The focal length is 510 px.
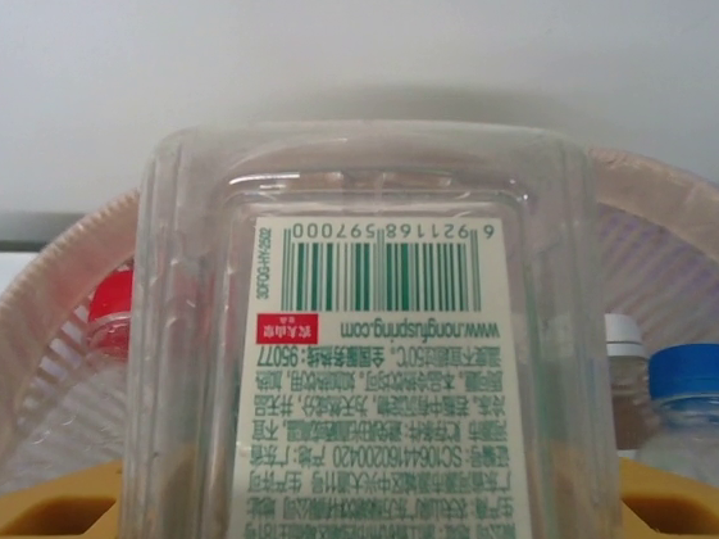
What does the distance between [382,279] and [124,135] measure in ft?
1.310

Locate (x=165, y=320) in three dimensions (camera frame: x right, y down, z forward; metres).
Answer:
(-0.025, 0.006, 0.064)

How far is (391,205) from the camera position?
7.0cm

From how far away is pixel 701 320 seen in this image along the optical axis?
187mm

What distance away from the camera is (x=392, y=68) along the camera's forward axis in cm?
34.9

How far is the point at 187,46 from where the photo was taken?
1.092ft

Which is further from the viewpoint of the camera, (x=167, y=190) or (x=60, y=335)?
(x=60, y=335)

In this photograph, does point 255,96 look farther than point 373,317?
Yes

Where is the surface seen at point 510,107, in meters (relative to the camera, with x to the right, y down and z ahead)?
(0.114, -0.123, 0.383)

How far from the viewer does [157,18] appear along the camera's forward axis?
0.316 metres

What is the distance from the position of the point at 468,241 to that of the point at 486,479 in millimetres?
30

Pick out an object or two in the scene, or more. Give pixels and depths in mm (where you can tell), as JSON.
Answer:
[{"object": "red cap", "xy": [110, 297], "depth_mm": 151}, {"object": "clear plastic bottle", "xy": [376, 361]}, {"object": "white cap", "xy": [626, 338], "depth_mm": 190}, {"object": "blue cap", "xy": [699, 374], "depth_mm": 164}]

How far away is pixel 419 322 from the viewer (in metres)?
0.065

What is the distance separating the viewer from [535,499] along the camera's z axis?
0.059m

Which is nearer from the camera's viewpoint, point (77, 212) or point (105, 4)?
point (105, 4)

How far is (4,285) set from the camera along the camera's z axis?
378 millimetres

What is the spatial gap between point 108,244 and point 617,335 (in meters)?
0.181
